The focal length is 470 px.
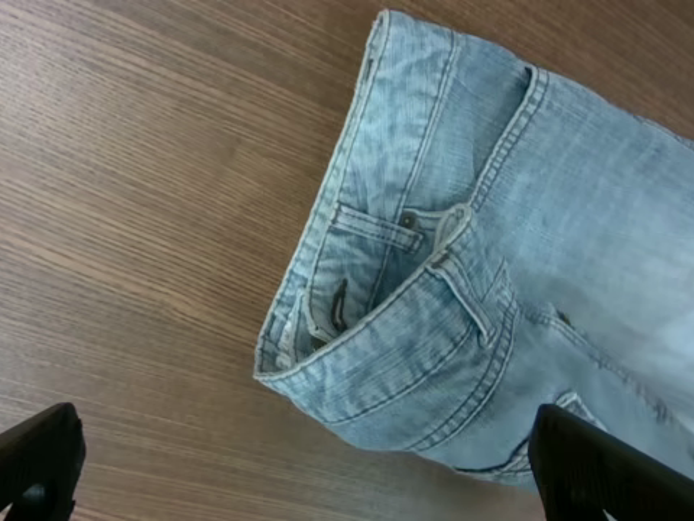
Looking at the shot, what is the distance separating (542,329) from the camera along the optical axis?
11.73 inches

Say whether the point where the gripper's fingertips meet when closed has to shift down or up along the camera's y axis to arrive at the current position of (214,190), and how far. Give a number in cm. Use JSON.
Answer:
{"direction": "up", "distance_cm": 7.0}

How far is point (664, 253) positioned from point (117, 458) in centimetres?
36.3

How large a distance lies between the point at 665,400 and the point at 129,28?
0.41 metres

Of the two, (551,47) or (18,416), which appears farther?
(551,47)

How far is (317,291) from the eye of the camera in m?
0.25

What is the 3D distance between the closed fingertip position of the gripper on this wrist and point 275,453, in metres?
0.20

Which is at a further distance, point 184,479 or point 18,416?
point 184,479

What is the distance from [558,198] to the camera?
29.1 cm

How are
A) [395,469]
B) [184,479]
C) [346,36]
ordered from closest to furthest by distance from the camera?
1. [346,36]
2. [184,479]
3. [395,469]

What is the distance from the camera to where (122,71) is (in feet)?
0.70

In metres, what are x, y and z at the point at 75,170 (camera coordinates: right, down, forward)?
(-0.132, -0.044, 0.217)

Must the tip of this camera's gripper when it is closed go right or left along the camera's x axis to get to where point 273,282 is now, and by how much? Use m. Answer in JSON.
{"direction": "left", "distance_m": 0.032}

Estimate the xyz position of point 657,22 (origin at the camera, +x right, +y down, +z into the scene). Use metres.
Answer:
(0.186, -0.143, 0.295)

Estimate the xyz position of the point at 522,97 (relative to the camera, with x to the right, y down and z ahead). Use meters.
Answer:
(0.097, -0.090, 0.267)

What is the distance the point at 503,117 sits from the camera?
267 millimetres

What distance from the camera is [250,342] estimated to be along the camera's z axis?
26.1 centimetres

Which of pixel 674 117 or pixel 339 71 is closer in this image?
pixel 339 71

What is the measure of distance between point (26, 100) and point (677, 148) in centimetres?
36.5

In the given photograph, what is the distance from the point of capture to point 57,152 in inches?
8.39

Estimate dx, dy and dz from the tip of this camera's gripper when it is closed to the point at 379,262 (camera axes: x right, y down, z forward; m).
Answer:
(0.026, -0.033, 0.164)

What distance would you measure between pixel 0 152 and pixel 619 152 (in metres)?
0.34

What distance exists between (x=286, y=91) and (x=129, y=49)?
7.8cm

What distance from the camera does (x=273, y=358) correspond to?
24.4 centimetres

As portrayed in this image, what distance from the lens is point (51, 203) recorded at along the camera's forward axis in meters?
0.22

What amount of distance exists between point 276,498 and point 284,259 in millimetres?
151

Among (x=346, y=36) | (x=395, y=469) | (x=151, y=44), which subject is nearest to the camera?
(x=151, y=44)
